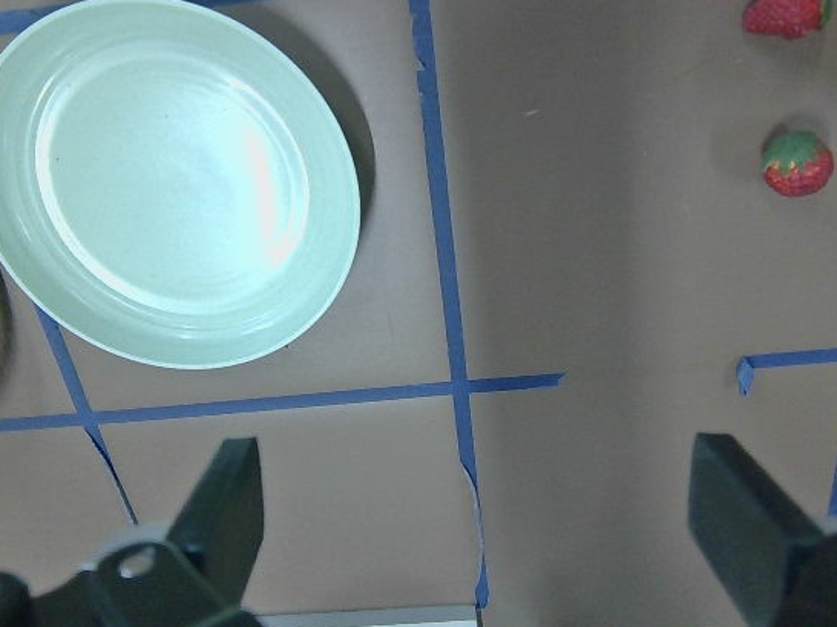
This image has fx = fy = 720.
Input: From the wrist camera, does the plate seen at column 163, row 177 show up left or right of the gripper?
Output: Left.
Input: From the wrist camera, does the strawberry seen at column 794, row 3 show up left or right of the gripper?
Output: Right.
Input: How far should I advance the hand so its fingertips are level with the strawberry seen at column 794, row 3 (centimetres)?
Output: ~18.2 cm.
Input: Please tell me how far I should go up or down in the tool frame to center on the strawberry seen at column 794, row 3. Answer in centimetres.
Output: Up: 12.4 cm.
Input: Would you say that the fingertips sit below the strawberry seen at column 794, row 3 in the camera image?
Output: Yes.
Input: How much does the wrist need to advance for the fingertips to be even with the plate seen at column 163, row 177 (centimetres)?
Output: ~22.5 cm.
